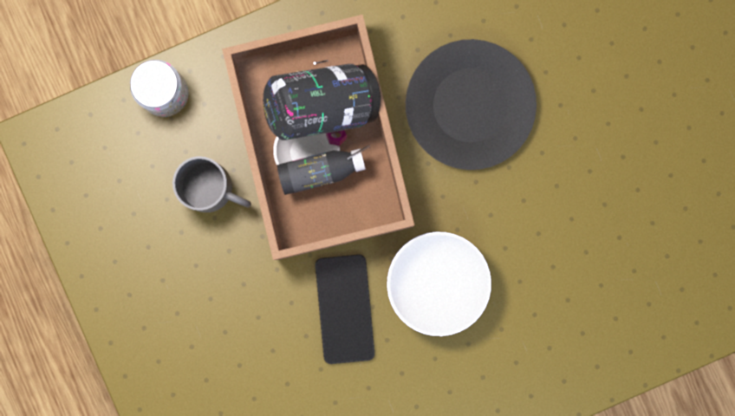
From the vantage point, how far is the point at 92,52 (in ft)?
10.73

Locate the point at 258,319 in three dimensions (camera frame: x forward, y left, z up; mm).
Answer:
(2611, 157, -161)

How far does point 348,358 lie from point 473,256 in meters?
0.23

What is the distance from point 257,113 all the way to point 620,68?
52.8 centimetres

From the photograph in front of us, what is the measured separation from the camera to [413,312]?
8.502 ft

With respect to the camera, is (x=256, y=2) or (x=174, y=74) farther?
(x=256, y=2)

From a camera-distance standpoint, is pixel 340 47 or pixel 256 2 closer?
pixel 340 47

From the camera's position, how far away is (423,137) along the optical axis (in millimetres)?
2604

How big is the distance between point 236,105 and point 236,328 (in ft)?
1.10

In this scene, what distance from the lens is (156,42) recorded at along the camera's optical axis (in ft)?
10.74

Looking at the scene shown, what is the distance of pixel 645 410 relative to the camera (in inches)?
128.07

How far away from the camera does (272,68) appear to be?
262.0cm

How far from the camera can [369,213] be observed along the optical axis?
2.61 m

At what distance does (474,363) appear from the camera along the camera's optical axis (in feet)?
8.56

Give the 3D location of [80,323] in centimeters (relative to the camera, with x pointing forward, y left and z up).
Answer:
(261.1, 41.4, -16.7)

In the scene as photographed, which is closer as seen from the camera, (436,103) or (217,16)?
(436,103)

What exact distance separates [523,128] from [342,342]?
40.2 centimetres
